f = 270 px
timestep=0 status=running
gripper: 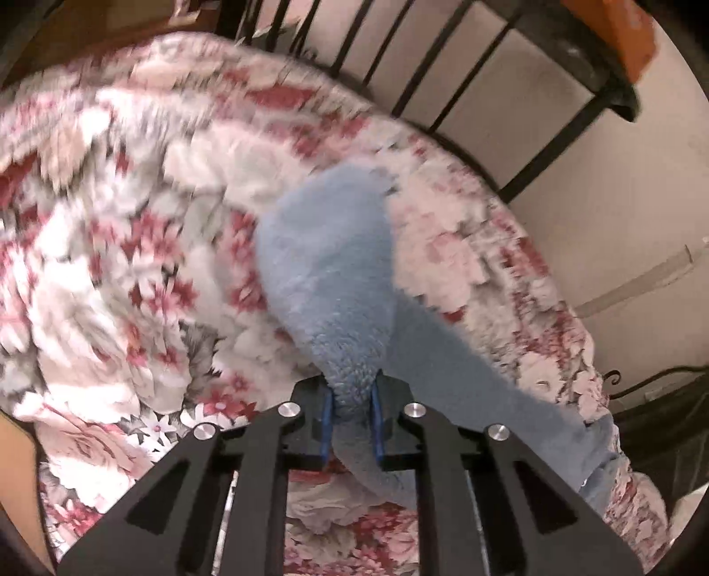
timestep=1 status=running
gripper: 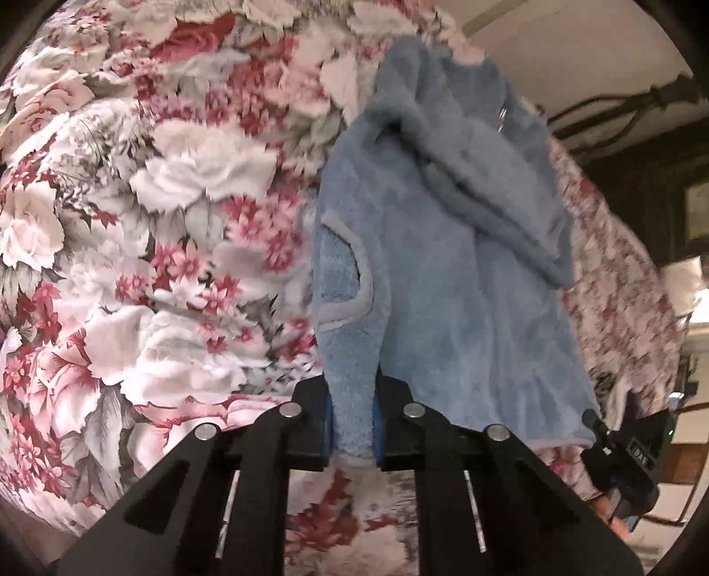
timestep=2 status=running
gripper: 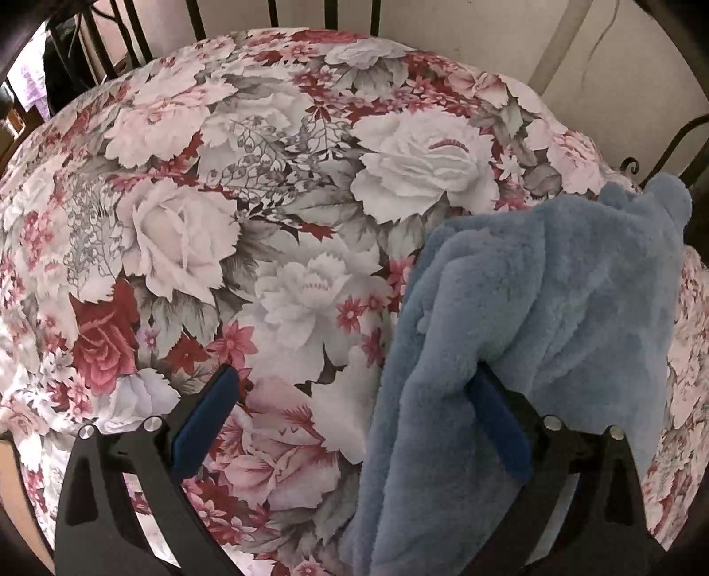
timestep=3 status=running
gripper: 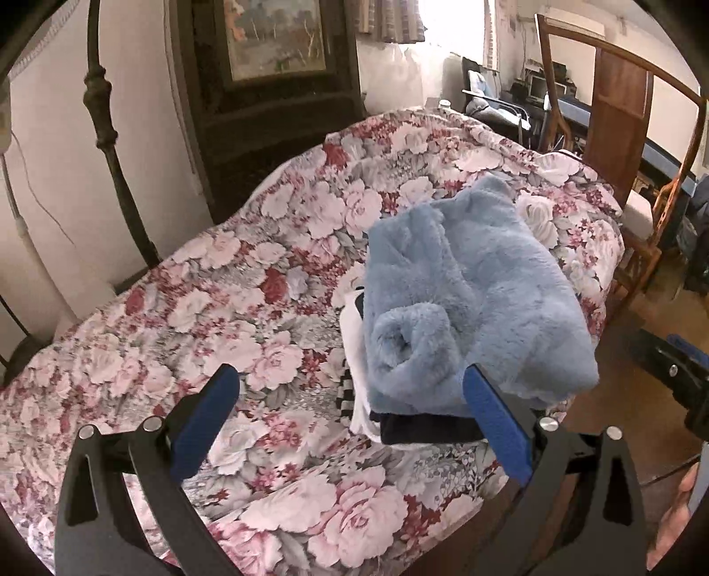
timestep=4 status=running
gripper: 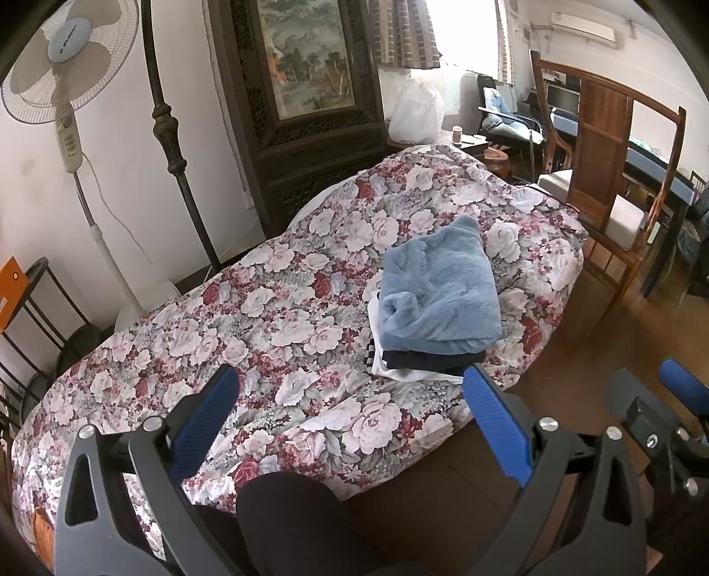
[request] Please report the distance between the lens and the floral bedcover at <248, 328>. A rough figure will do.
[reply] around 664 mm
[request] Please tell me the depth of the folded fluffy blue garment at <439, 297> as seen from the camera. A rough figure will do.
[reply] around 375 mm
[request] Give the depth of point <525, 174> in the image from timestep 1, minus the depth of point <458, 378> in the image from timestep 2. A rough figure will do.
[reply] 173 mm
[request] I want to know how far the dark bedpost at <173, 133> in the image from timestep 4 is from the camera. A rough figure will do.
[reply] around 590 mm
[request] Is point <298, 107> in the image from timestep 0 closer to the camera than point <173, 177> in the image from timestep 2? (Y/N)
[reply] N
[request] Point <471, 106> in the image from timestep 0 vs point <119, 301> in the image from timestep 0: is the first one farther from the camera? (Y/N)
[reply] Y
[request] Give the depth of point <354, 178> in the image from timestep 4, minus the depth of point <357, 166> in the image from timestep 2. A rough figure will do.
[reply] 653 mm
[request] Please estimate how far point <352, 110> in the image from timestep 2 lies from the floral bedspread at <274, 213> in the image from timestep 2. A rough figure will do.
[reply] around 83 mm
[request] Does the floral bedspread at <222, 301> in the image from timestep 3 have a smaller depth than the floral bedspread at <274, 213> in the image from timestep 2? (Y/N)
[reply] N
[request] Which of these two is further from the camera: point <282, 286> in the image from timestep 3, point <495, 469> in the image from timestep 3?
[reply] point <282, 286> in the image from timestep 3
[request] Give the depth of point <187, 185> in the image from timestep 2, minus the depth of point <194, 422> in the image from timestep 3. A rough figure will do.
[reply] 48 mm
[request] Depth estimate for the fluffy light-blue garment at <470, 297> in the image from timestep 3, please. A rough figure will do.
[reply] around 187 mm
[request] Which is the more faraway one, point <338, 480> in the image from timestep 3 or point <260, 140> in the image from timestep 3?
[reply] point <260, 140> in the image from timestep 3
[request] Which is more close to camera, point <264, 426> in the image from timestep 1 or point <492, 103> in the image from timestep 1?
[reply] point <264, 426> in the image from timestep 1
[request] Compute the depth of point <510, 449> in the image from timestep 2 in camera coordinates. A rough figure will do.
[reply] around 63 mm
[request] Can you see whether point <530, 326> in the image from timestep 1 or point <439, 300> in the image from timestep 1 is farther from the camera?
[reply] point <530, 326> in the image from timestep 1
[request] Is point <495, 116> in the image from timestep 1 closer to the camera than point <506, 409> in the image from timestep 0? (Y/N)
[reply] N
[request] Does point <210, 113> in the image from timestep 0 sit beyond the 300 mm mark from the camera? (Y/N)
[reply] N
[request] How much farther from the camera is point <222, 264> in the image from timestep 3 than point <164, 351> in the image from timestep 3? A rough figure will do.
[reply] around 142 mm
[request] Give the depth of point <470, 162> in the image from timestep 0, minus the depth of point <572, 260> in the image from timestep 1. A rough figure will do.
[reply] 262 mm
